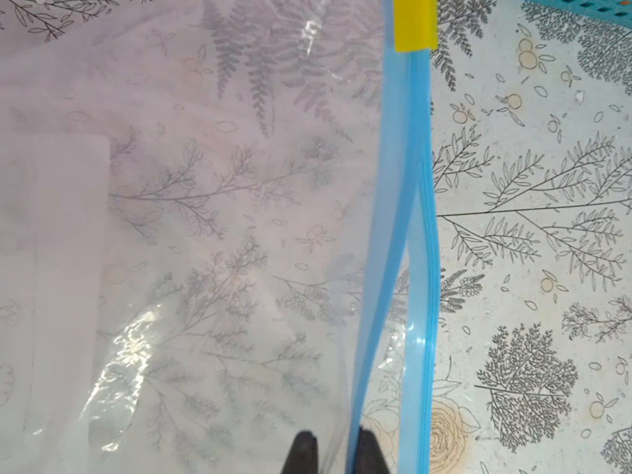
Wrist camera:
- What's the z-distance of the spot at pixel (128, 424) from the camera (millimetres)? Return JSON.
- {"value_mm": 214}
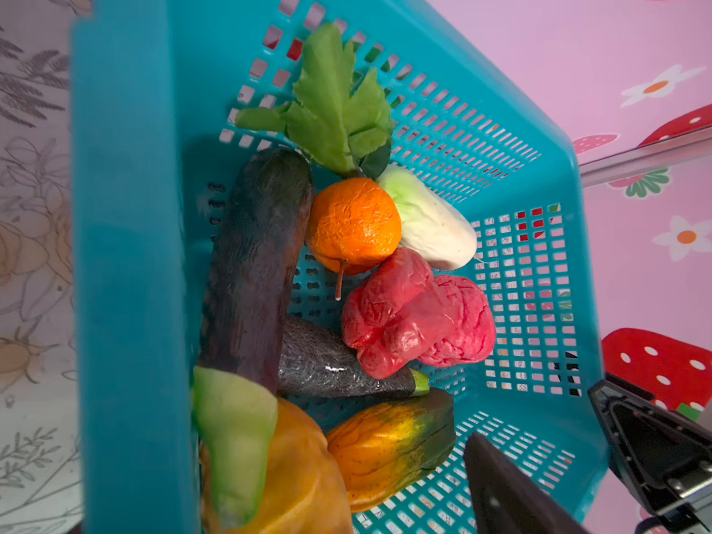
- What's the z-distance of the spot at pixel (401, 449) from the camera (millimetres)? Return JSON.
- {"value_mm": 175}
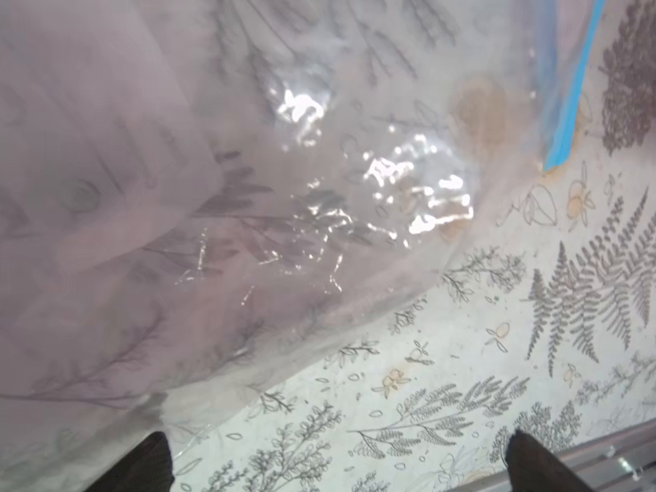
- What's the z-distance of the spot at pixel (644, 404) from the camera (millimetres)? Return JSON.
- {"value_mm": 249}
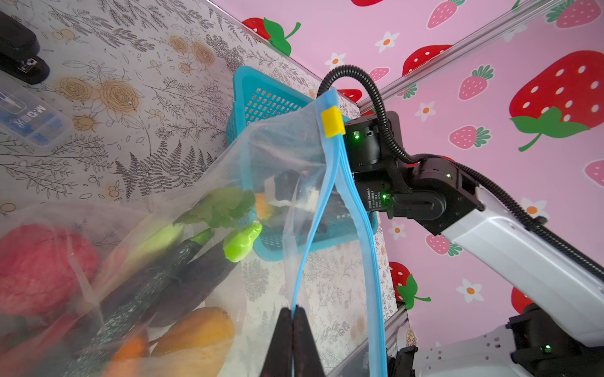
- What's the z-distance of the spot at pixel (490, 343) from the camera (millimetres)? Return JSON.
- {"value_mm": 326}
